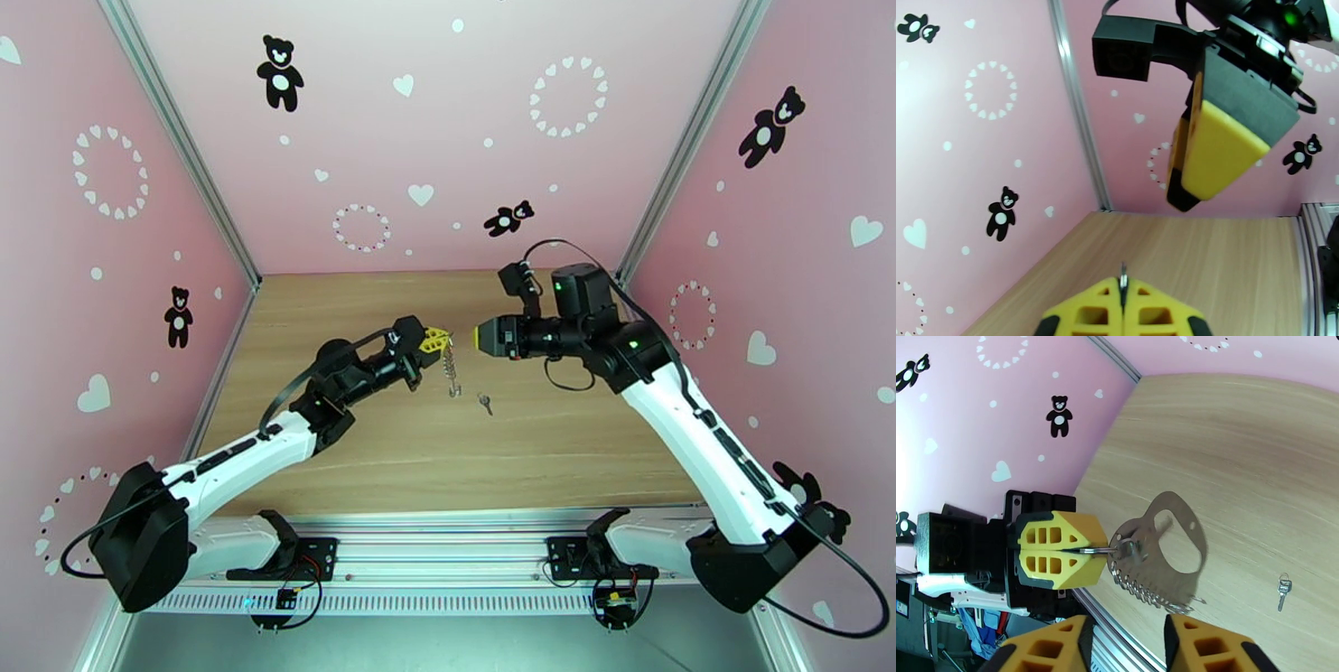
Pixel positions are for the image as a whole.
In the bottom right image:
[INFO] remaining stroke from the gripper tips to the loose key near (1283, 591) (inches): 5.6
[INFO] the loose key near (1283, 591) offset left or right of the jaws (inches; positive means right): +10.1
